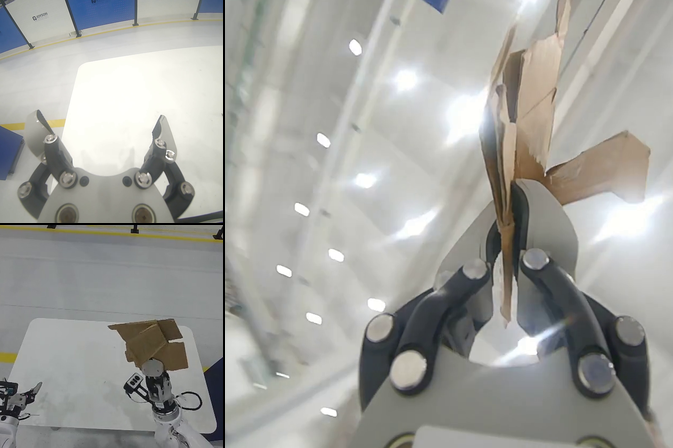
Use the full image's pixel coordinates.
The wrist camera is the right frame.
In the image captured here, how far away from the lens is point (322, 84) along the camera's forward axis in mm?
5503

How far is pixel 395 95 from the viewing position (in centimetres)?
496.2

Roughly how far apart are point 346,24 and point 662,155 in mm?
6939

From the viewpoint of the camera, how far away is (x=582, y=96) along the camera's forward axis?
472.5 cm

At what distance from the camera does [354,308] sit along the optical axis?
24.867 feet

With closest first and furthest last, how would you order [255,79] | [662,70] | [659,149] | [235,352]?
[662,70], [659,149], [255,79], [235,352]

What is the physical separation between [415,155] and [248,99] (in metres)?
4.04

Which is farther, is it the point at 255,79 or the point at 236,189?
the point at 236,189

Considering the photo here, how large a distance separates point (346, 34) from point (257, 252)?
236.85 inches

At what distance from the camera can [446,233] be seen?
22.784ft

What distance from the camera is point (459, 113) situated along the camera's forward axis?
5118mm

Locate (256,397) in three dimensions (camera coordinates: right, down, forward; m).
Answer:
(-3.972, 3.579, 5.952)

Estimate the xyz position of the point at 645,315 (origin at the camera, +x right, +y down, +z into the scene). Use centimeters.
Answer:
(459.2, 219.8, 537.9)

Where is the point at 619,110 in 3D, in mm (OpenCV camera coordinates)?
(3555, -2357, 4550)

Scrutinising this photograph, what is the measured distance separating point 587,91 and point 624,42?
1.10 metres

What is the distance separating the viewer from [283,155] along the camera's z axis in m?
6.62

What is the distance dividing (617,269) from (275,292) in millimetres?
8600

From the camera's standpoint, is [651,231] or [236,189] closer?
[651,231]

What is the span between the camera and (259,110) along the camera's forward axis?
6.17 meters

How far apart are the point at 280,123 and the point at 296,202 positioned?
73.74 inches

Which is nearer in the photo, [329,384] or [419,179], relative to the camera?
[419,179]

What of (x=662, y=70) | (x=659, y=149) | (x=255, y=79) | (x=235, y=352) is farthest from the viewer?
(x=235, y=352)

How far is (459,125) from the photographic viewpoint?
5281mm
